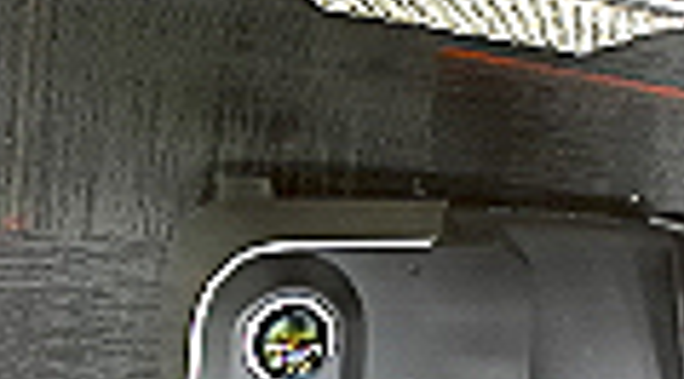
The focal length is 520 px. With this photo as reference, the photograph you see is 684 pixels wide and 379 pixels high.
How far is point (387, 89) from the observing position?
0.608 metres

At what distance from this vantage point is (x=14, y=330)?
523mm

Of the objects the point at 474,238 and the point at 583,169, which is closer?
the point at 474,238

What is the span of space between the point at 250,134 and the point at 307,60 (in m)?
0.106

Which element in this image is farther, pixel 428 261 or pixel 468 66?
pixel 468 66

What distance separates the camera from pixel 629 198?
0.710 metres

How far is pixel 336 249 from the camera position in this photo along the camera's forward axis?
32.8 centimetres

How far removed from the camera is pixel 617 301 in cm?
42.9

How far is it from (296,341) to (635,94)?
0.636 metres

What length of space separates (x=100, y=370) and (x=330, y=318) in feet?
1.158

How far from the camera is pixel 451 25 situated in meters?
0.599

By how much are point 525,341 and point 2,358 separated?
0.493 metres

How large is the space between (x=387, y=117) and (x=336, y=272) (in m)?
0.323

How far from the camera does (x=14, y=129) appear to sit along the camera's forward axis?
514 millimetres

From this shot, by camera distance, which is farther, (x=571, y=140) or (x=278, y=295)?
(x=571, y=140)

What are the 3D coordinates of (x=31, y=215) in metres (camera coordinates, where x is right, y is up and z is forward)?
(-0.303, -0.025, 0.522)

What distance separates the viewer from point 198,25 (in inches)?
21.68

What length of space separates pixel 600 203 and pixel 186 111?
55.3cm

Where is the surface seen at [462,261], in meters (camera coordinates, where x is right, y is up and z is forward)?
(0.083, -0.049, 0.350)

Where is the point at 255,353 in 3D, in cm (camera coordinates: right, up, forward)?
(-4.8, -9.3, 29.4)

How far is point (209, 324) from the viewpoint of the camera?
0.302m
